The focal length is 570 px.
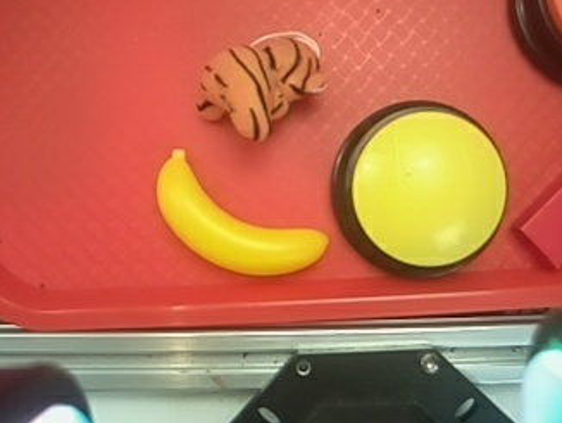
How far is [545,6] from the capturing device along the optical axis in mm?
254

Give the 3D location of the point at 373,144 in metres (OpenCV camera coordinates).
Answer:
(0.042, -0.030, 0.257)

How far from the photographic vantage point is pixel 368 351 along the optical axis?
27.1 cm

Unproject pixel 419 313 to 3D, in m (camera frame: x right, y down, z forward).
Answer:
(0.067, 0.049, 0.273)

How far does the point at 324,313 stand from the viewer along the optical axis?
0.902 ft

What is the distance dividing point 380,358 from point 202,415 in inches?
3.62

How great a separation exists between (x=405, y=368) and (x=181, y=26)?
7.92 inches

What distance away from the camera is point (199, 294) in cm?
28.2

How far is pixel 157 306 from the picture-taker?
0.28 m

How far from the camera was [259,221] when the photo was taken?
28.5cm

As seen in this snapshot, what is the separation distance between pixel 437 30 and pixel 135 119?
0.525 ft

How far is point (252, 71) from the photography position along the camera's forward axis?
250 millimetres

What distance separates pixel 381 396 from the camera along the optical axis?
0.26 meters

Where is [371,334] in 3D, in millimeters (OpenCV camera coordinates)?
(44, 59, 275)

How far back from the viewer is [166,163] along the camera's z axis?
10.79 inches

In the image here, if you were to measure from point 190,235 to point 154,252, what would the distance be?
31 millimetres

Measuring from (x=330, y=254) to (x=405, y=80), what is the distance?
96 millimetres

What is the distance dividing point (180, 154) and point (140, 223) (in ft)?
0.13
